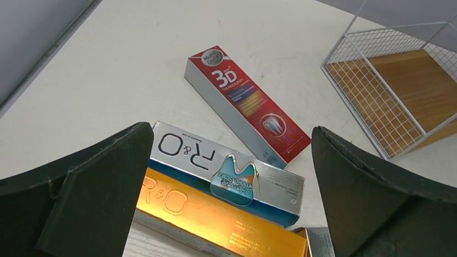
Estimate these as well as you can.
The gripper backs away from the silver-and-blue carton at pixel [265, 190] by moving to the left.
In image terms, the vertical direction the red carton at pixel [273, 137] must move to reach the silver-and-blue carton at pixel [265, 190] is down.
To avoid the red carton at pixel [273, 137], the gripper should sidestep left.
